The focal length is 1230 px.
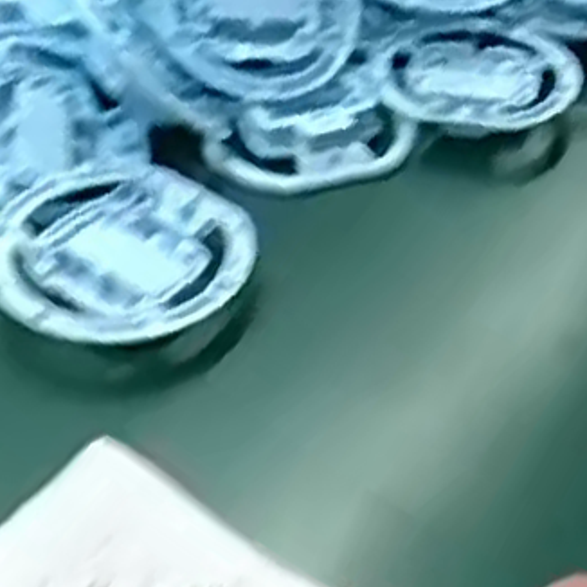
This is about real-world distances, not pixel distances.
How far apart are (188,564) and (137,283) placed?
145mm

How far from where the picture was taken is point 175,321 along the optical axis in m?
0.50

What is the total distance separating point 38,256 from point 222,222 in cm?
7.8

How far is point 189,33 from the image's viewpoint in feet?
1.99

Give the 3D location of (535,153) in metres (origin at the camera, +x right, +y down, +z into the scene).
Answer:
(0.125, -0.072, 0.623)

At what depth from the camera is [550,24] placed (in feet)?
2.13

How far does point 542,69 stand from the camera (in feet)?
2.10

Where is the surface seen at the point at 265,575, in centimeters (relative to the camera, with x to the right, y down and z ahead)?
(-0.9, 9.2, 41.1)

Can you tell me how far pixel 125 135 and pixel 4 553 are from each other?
0.815 ft

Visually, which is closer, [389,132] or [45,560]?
[45,560]

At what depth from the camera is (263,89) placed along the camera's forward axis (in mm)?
609

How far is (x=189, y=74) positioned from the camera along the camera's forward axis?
611 mm

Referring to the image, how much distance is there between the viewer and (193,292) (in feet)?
1.73

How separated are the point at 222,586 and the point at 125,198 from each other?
0.675 feet

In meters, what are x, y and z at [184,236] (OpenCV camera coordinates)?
(-0.048, -0.025, 0.545)

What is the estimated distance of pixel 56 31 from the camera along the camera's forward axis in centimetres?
60.0

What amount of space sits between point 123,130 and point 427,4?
0.583ft

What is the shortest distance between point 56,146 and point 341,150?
0.14 m

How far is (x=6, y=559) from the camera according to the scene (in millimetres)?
413
